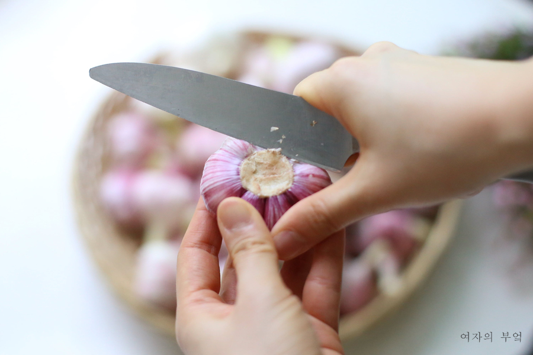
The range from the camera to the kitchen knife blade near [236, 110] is 222 millimetres.
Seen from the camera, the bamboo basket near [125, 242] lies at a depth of 333 millimetres.
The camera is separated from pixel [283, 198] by 225 millimetres.
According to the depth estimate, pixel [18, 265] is 354 millimetres from the camera.
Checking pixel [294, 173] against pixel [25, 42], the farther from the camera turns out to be pixel [25, 42].
